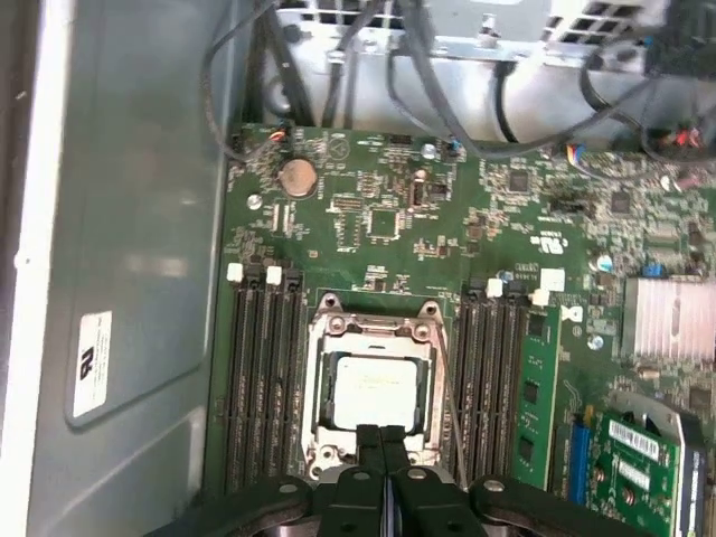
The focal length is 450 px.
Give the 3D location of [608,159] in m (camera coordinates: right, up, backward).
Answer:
(0.142, 0.064, -0.247)

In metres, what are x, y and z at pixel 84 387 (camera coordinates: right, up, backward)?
(-0.082, -0.034, -0.133)

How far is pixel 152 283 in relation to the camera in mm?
173

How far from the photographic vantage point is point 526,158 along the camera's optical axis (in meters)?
0.247

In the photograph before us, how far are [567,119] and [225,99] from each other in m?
0.197

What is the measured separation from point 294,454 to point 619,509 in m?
0.161

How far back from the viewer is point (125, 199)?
0.149m

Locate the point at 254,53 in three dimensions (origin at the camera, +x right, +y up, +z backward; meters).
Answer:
(-0.060, 0.131, -0.262)

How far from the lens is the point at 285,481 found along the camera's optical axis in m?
0.108

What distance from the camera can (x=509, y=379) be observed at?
0.242 m

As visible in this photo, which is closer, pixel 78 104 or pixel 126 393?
pixel 78 104

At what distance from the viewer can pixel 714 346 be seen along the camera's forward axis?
23.7 centimetres

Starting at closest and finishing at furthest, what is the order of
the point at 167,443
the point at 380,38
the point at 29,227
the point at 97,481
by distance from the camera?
the point at 29,227
the point at 97,481
the point at 167,443
the point at 380,38

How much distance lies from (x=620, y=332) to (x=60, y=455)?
26.1cm

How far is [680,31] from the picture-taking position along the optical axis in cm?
18.1

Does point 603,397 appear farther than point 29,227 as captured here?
Yes

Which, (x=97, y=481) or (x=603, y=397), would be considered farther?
(x=603, y=397)

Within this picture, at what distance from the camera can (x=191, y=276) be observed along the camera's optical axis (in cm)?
21.4

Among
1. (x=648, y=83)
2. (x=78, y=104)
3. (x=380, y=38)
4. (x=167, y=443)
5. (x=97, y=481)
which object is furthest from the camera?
(x=380, y=38)

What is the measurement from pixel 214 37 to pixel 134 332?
149 millimetres

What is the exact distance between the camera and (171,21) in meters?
0.172

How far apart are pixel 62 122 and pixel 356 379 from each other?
17.7cm

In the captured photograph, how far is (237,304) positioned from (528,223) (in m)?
0.167
